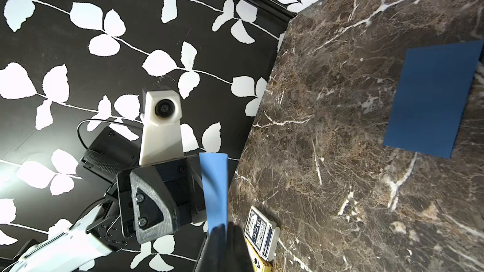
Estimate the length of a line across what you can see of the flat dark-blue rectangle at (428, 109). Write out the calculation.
Physical size ≈ 12.0 cm
Opposite edges: (417, 152), (446, 44)
Apparent size = √((446 − 417)² + (152 − 44)²) = 112 px
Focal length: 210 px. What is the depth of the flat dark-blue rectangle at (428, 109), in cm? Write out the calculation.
Distance from the camera = focal length × physical size / apparent size = 210 × 12.0 / 112 = 22.5 cm
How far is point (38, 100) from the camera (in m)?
0.611
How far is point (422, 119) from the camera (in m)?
0.235
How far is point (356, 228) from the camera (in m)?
0.276
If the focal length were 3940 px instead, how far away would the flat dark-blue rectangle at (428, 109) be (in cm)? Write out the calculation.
Distance from the camera = focal length × physical size / apparent size = 3940 × 12.0 / 112 = 422.1 cm
